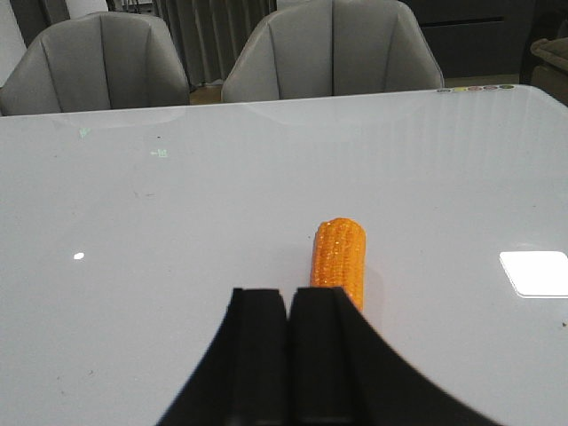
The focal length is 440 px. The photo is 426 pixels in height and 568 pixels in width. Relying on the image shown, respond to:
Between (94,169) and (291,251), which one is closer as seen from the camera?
(291,251)

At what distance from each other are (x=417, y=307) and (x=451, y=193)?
0.197 meters

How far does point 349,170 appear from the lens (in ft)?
1.879

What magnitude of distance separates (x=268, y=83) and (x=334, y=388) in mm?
980

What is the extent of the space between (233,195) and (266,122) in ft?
0.885

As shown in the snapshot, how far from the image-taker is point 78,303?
387mm

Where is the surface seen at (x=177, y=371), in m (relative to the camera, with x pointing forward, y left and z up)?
(0.313, 0.073, -0.120)

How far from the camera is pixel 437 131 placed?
2.175 feet

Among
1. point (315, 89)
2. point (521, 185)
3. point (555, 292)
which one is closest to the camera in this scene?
point (555, 292)

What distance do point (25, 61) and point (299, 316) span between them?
1.288 m

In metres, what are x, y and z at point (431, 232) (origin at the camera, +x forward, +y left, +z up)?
(0.435, -0.149, -0.029)

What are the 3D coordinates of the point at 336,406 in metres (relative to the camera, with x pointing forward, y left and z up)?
(0.076, -0.010, -0.035)

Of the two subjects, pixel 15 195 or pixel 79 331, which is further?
pixel 15 195

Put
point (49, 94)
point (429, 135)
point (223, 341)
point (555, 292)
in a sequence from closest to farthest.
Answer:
point (223, 341), point (555, 292), point (429, 135), point (49, 94)

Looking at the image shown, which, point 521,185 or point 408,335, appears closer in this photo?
point 408,335

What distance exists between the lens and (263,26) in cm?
101.0

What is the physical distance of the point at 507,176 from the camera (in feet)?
1.714

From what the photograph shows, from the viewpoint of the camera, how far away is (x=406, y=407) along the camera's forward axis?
0.221 ft

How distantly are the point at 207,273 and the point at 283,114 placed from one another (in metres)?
0.464

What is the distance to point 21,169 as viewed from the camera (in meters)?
0.678

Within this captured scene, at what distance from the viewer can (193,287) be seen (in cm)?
39.2

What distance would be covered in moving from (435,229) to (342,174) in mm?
162

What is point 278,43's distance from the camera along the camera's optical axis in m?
1.008
